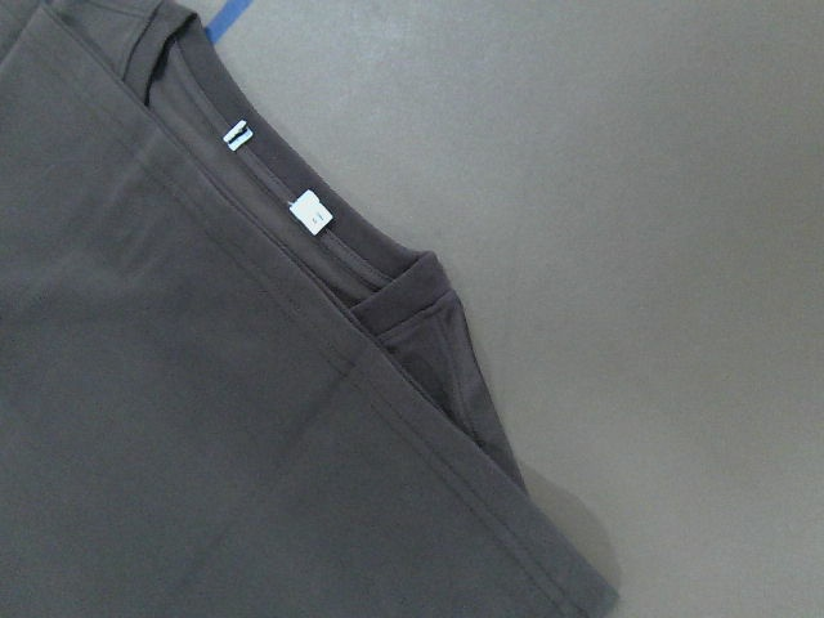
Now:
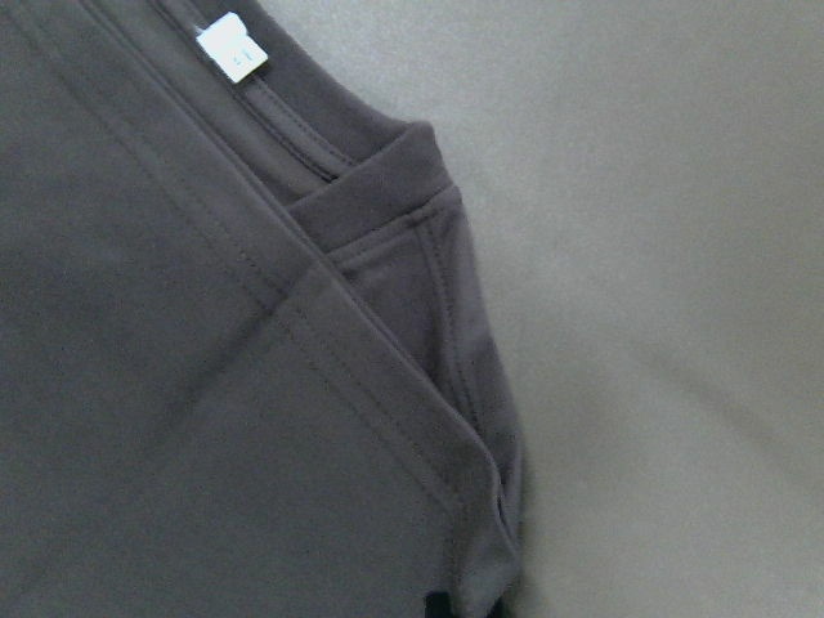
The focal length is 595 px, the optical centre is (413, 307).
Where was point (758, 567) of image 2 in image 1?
[662, 526]
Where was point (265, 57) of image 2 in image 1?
[331, 216]
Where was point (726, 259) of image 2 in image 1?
[631, 327]
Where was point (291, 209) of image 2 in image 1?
[353, 310]
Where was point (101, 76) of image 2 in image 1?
[234, 235]
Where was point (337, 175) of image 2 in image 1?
[379, 288]
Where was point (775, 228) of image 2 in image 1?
[663, 305]
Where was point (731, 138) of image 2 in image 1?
[631, 247]
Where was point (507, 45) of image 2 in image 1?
[482, 196]
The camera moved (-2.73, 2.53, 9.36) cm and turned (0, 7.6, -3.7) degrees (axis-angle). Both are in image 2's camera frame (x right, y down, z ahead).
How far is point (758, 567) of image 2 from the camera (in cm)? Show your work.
Match in image 1: (662, 526)
Lens distortion: small
Corrected for the turn = (662, 526) rotated by (0, -7.6, 3.7) degrees = (560, 529)
Parallax in x = 560 - 758 = -198 px
Pixels from centre = 560 - 413 = 147 px
Depth = (focal length * move right - pixels from centre * move ahead) / parallax = (595 * (-2.73) - 147 * 9.36) / (-198) = (-1624.35 - 1375.92) / (-198) = -3000.27 / (-198) = 15.2 cm
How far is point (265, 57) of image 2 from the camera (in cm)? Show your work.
Match in image 1: (331, 216)
Lens distortion: small
Corrected for the turn = (331, 216) rotated by (0, -7.6, 3.7) degrees = (255, 206)
Parallax in y = 206 - 57 = 149 px
Pixels from centre = 206 - 307 = -101 px
Depth = (focal length * move down - pixels from centre * move ahead) / parallax = (595 * 2.53 - (-101) * 9.36) / 149 = (1505.35 - (-945.36)) / 149 = 2450.71 / 149 = 16.4 cm
